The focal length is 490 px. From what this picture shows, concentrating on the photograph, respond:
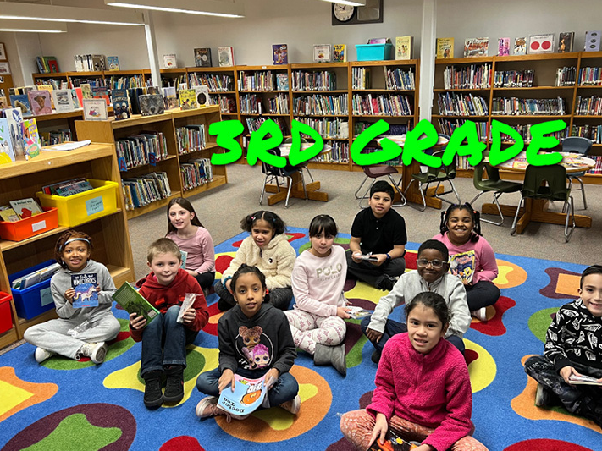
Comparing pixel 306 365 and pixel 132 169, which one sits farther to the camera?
pixel 132 169

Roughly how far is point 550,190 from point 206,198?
13.8 feet

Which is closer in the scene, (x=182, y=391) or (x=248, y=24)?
(x=182, y=391)

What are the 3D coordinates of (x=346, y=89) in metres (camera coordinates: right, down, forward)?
(0.75, -2.24, 8.10)

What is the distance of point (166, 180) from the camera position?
6.42m

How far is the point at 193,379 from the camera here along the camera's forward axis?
2748 mm

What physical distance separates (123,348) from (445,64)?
6.15 m

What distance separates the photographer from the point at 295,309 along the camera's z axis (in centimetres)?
307

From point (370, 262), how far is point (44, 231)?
2.30 metres

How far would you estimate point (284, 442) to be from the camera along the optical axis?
7.35ft

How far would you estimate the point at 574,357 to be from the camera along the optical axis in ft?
7.67

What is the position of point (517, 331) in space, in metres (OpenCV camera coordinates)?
(1.37, 0.67, 3.10)

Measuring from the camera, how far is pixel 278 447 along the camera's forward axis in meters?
2.21

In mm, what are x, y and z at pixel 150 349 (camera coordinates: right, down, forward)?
(-804, 665, 2668)

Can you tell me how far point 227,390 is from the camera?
229 cm

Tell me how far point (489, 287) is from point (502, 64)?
192 inches

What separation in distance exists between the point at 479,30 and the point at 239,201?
13.9 ft

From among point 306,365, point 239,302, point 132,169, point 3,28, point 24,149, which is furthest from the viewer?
point 3,28

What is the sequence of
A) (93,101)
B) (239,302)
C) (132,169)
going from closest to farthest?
(239,302) < (93,101) < (132,169)

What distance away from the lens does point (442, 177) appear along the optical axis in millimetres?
5761

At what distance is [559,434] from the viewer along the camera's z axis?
7.25ft

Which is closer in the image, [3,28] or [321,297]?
[321,297]

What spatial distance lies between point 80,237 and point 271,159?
3354 mm
